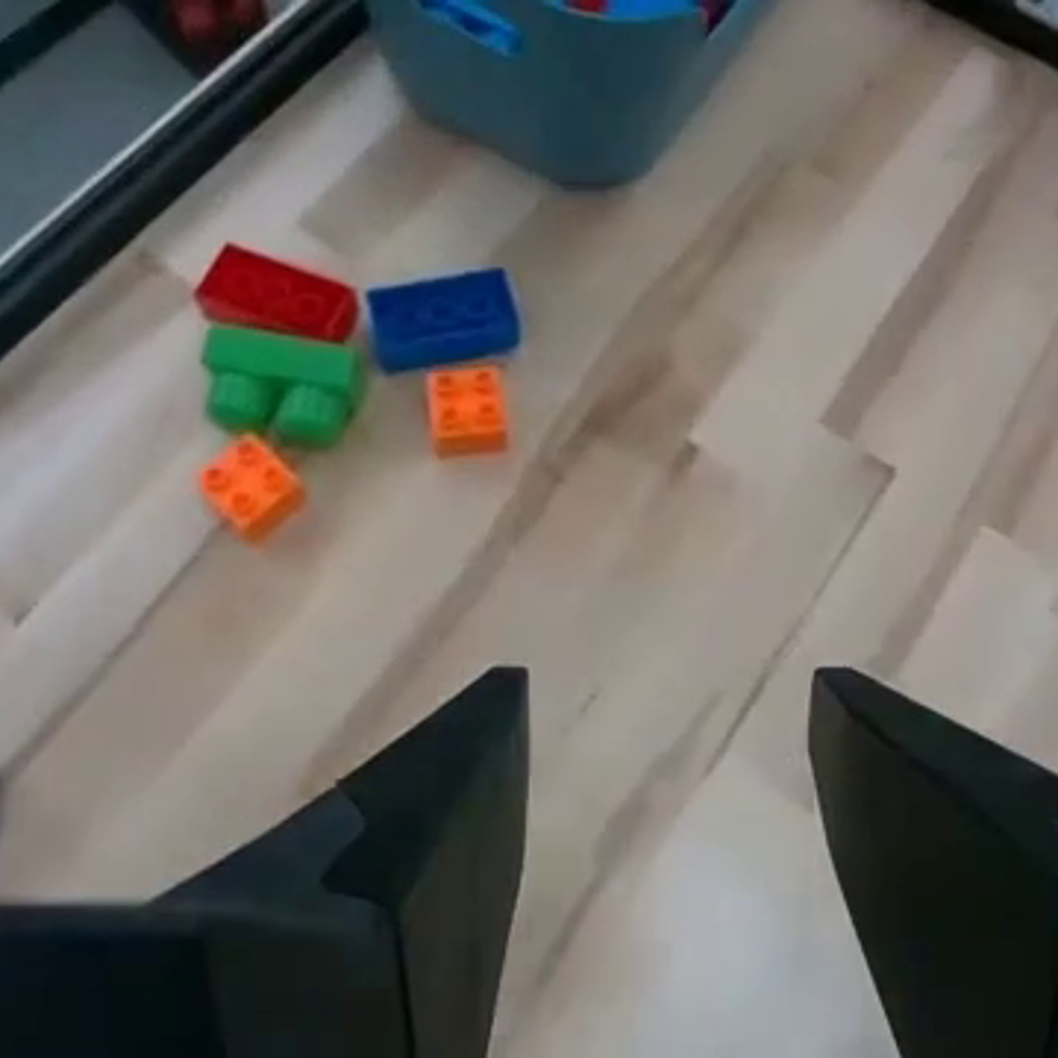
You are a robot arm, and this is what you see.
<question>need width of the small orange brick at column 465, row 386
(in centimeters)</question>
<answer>3.2 cm</answer>
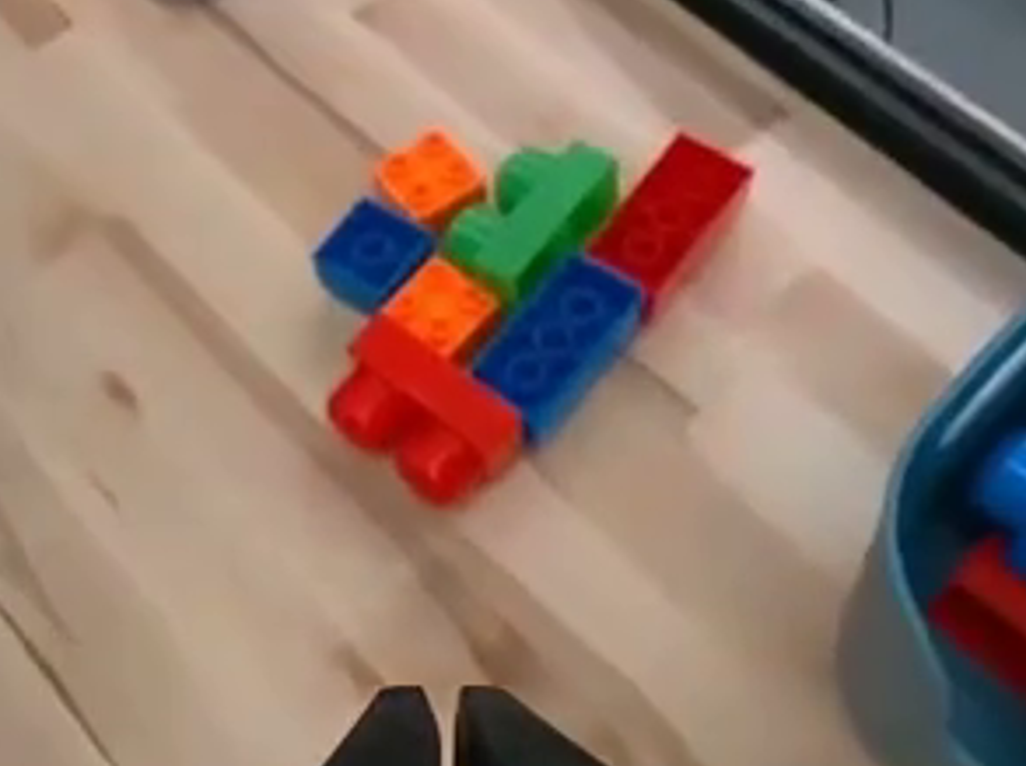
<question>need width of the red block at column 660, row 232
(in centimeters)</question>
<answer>3.5 cm</answer>
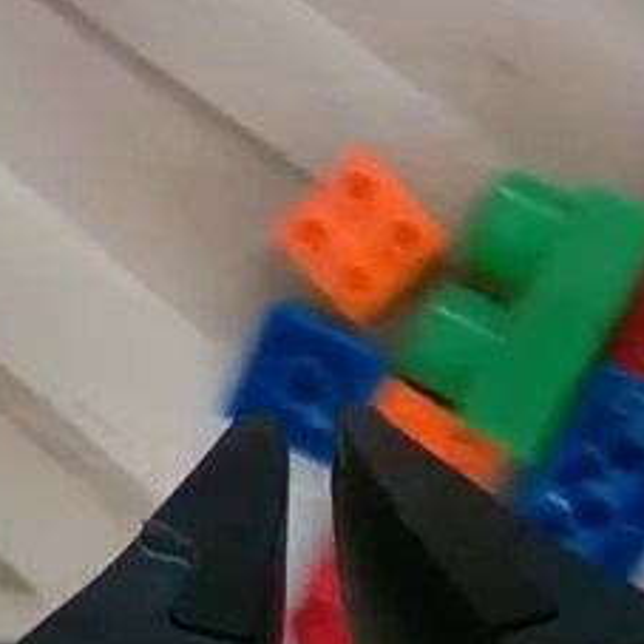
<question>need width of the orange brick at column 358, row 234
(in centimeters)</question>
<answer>3.3 cm</answer>
